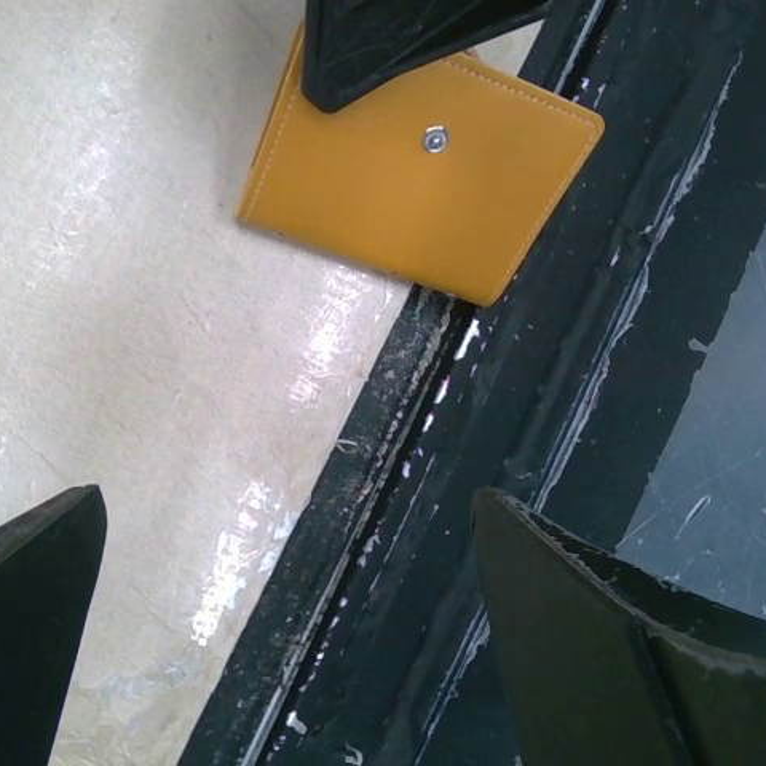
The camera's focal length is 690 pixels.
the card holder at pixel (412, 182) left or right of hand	Right.
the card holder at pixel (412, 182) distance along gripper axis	5 in.
